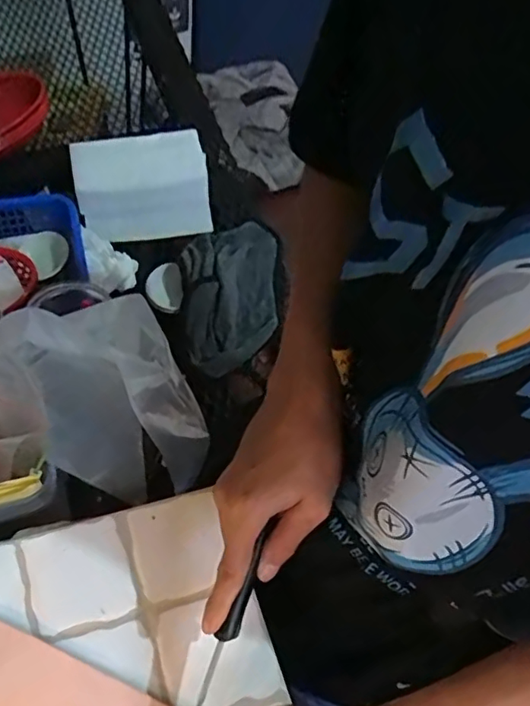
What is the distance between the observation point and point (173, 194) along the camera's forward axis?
34.47 inches

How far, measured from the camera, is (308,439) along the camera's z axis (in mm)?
340

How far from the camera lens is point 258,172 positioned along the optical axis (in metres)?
1.354

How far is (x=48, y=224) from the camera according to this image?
2.504 ft

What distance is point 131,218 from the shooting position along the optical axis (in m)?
0.841

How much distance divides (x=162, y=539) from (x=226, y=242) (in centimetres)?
50.7

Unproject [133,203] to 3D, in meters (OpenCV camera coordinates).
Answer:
(-0.197, -0.210, 0.850)

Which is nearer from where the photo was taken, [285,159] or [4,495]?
[4,495]

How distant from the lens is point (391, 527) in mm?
307

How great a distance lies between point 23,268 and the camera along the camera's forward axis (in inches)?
28.64

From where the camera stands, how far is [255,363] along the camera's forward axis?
72.6cm

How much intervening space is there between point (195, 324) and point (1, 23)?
2.784ft

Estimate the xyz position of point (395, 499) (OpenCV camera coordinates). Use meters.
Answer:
(0.070, 0.081, 0.298)

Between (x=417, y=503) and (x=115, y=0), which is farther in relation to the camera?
(x=115, y=0)

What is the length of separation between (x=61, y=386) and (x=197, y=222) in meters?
0.464

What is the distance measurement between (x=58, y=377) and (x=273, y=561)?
0.831 feet

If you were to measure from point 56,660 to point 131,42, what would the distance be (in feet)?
4.614

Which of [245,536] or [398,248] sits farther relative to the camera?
[245,536]

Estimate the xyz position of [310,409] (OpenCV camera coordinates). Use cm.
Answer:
(2.7, 3.7, 34.6)

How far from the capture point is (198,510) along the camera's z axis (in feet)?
1.376

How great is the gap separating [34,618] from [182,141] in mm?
739

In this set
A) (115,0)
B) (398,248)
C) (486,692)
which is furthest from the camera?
(115,0)

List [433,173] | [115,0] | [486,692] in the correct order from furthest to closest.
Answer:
[115,0] → [486,692] → [433,173]
